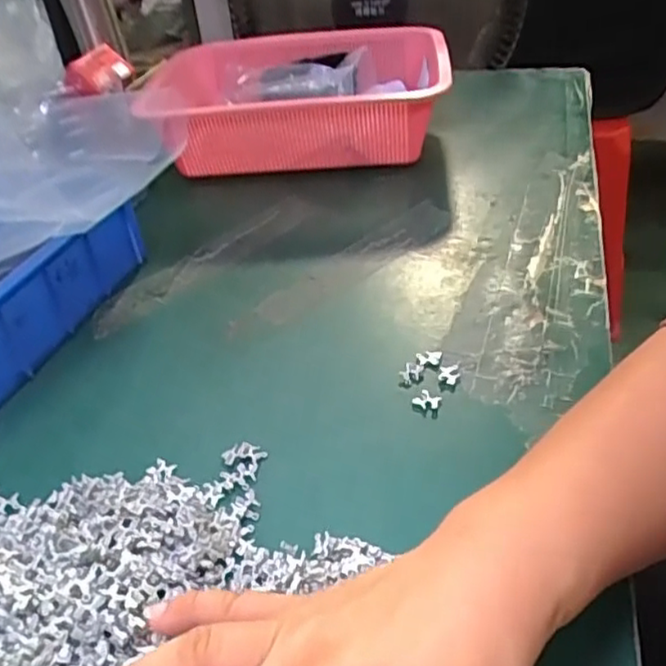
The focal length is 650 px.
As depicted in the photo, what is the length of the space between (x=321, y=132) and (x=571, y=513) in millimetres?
445

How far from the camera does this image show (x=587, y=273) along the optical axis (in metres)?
0.477

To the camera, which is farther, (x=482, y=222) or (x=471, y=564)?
(x=482, y=222)

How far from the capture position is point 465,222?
0.544 metres

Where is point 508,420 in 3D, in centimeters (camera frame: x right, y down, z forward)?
(10.0, 5.0, 37.2)

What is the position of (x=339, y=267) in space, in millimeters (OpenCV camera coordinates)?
(5, -51, 508)

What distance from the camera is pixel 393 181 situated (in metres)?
0.615

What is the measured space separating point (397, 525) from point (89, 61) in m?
0.555

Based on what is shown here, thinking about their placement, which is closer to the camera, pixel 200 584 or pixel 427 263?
pixel 200 584

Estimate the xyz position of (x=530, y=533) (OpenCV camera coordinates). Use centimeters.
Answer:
(7.0, 7.1, 23.0)

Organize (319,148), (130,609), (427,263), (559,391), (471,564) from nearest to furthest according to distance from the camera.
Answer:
(471,564) < (130,609) < (559,391) < (427,263) < (319,148)

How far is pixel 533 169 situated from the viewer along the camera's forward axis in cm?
60.3

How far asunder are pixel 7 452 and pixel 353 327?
0.753ft

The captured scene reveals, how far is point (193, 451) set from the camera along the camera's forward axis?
0.372 meters

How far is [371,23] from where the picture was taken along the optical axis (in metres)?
0.734

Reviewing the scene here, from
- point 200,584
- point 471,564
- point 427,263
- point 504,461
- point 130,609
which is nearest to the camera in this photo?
point 471,564

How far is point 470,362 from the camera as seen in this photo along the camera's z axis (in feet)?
1.348

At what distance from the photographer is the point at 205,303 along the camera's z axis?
0.489 metres

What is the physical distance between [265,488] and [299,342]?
12.3 centimetres

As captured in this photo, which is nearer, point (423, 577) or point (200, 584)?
point (423, 577)

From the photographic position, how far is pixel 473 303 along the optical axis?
17.90 inches

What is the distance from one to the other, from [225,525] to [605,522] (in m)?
0.183

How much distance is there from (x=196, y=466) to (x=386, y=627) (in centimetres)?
18.4
